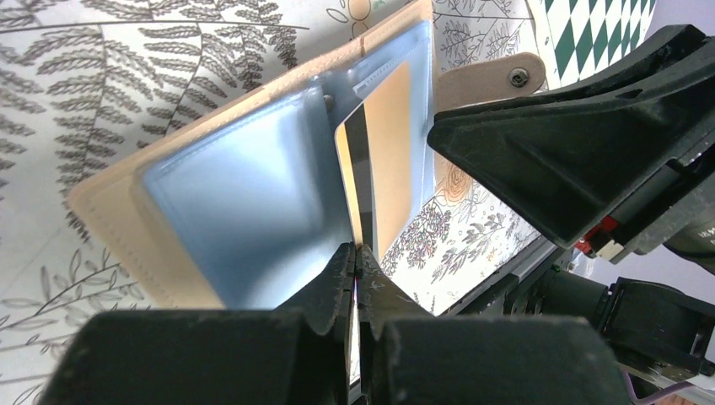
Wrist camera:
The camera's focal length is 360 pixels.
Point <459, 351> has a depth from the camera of 0.032 m.
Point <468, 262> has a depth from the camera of 0.284 m.
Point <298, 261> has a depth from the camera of 0.140 m.
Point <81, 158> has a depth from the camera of 0.094 m.
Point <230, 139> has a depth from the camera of 0.108 m.
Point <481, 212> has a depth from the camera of 0.277 m.
